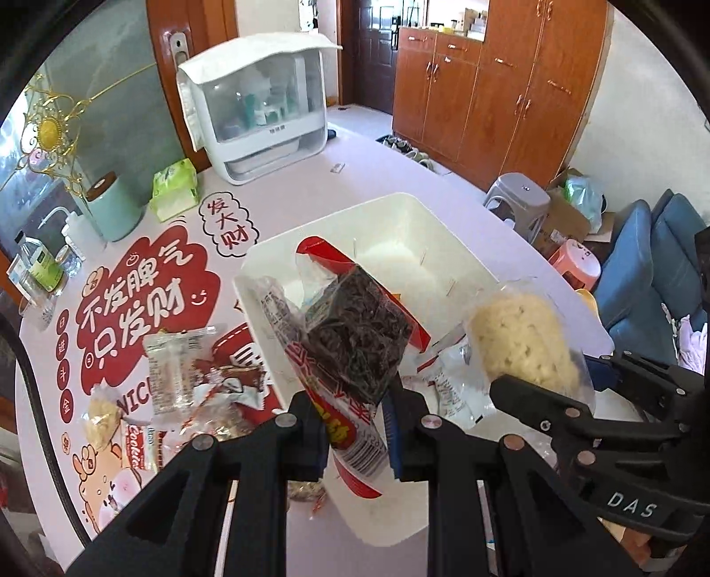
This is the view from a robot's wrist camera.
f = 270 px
The point at (311, 366) and the point at (320, 125) differ in depth, and the closer of them is the point at (311, 366).
For the point at (519, 137) versus the point at (261, 97), the deeper object is the point at (519, 137).
Out of the point at (199, 166) and the point at (294, 318), the one further from the camera is the point at (199, 166).
The distance of the point at (261, 97) from the point at (427, 188) is about 37 cm.
The distance from the camera to the point at (427, 188) comes out to 49 cm.
